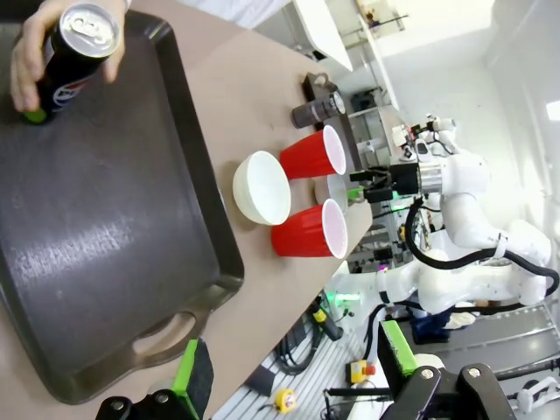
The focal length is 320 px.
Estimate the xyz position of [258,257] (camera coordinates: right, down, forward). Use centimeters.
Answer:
(-3.3, 6.7, 49.3)

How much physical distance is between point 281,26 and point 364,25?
269.0cm

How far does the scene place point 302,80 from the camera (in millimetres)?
819

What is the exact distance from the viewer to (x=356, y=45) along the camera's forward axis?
3483 millimetres

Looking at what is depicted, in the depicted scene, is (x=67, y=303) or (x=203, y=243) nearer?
(x=67, y=303)

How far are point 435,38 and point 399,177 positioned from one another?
354.6cm

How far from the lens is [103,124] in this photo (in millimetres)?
287

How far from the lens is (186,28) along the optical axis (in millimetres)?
434

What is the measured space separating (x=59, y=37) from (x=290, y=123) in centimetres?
57.6

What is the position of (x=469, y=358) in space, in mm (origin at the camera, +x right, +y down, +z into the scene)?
(2269, 1717, 3052)

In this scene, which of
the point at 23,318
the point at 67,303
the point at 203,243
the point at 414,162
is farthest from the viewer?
the point at 414,162

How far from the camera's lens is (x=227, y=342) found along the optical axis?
0.39m

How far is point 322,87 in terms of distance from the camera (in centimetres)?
93.7

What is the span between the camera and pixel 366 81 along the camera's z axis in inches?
141.66

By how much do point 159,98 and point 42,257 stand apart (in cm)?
24.3

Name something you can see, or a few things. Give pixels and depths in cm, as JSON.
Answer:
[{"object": "Pepsi can", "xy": [73, 50], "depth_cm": 15.4}]

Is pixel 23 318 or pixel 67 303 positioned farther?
pixel 67 303

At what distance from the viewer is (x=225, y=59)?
1.682 ft
